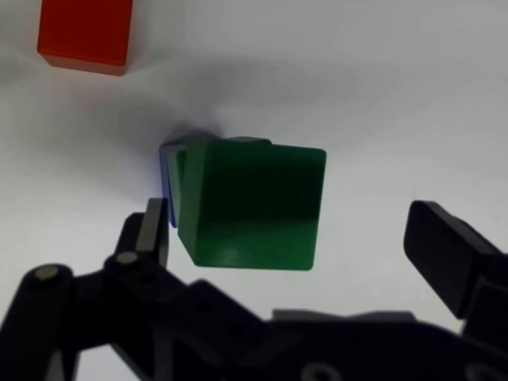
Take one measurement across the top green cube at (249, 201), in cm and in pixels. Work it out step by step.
True size ≈ 4.9 cm
Endpoints: (242, 267), (256, 143)
Apparent size = √((256 − 242)² + (267 − 143)²) = 125 px
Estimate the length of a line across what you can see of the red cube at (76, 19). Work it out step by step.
True size ≈ 5.1 cm
Endpoints: (39, 15), (131, 27)
Apparent size = √((131 − 39)² + (27 − 15)²) = 93 px
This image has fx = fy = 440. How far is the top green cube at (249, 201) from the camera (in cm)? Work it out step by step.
Depth = focal length × true size ÷ apparent size = 440 × 4.9 ÷ 125 = 17.2 cm
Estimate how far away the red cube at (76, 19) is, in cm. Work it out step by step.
Depth = focal length × true size ÷ apparent size = 440 × 5.1 ÷ 93 = 24.1 cm
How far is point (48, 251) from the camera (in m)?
0.303
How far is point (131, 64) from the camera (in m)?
0.305
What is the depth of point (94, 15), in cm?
25.1
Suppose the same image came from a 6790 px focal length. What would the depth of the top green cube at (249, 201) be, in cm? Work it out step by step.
Depth = focal length × true size ÷ apparent size = 6790 × 4.9 ÷ 125 = 266.2 cm
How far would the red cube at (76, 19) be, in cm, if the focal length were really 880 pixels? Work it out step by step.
Depth = focal length × true size ÷ apparent size = 880 × 5.1 ÷ 93 = 48.3 cm
